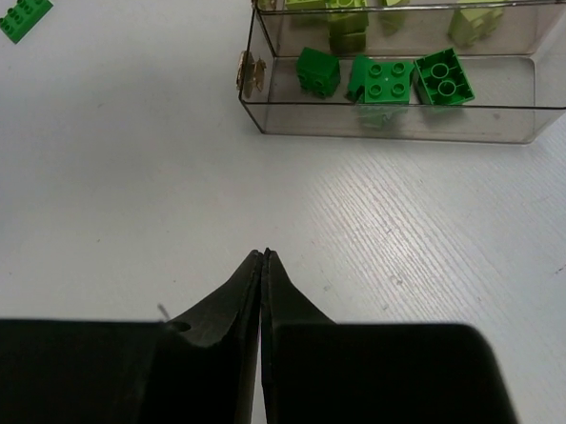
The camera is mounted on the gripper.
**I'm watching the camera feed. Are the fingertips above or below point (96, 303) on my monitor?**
The fingertips appear above point (96, 303) in the picture.

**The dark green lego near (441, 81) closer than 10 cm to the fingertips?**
No.

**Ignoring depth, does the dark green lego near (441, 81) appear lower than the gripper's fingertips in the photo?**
No.

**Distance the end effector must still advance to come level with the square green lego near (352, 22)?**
Counting only the direction the gripper points, the square green lego near (352, 22) is ahead of the jaw tips by 22.5 cm.

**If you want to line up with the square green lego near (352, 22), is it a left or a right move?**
The lateral correction needed for the square green lego near (352, 22) is to the right.

